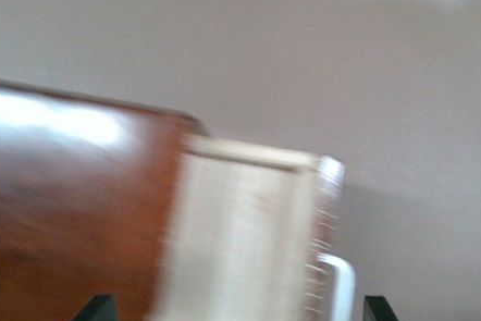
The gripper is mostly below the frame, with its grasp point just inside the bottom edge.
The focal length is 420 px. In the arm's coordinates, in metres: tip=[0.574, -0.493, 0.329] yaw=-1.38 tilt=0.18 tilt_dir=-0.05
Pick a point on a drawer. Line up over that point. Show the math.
Drawer: at (242, 263)
Going straight down, the gripper lands at: (244, 249)
Gap right in the picture ≈ -0.002 m
Gap up in the picture ≈ -0.012 m
Picture right, in the arm's axes = (cos(yaw), sin(yaw)) = (cos(-1.38), sin(-1.38)) = (0.190, -0.982)
Picture up, in the arm's axes = (-sin(yaw), cos(yaw)) = (0.982, 0.190)
Move = gap right · picture right + gap up · picture up = -0.002 · (0.190, -0.982) + (-0.012) · (0.982, 0.190) = (-0.012, 0.000) m
Goal = tip + move = (0.574, -0.493) + (-0.012, 0.000) = (0.562, -0.493) m
Distance to move = √((-0.012)² + 0.000²) = 0.012 m
Lined up to begin with (within 0.02 m)? 0.012 < 0.02, so yes
